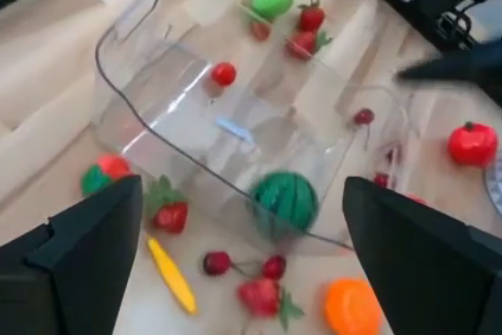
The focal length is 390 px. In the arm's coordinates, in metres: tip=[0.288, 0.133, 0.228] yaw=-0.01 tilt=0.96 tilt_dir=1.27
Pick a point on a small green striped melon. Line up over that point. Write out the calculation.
Small green striped melon: pixel (284, 200)
Where the gripper would land: (107, 297)
Offset right in the image ≈ 0.137 m
Offset up in the image ≈ 0.081 m
Image right, in the arm's axes = (cos(yaw), sin(yaw)) = (cos(-0.01), sin(-0.01)) = (1.000, -0.010)
Image up, in the arm's axes = (-sin(yaw), cos(yaw)) = (0.010, 1.000)
Move = offset right · image right + offset up · image up = 0.137 · (1.000, -0.010) + 0.081 · (0.010, 1.000) = (0.138, 0.080) m
Goal = tip + move = (0.288, 0.133) + (0.138, 0.080) = (0.426, 0.213) m
Distance to move = √(0.138² + 0.080²) = 0.160 m
Lined up before the move (within 0.02 m)? 0.160 ≥ 0.02, so no
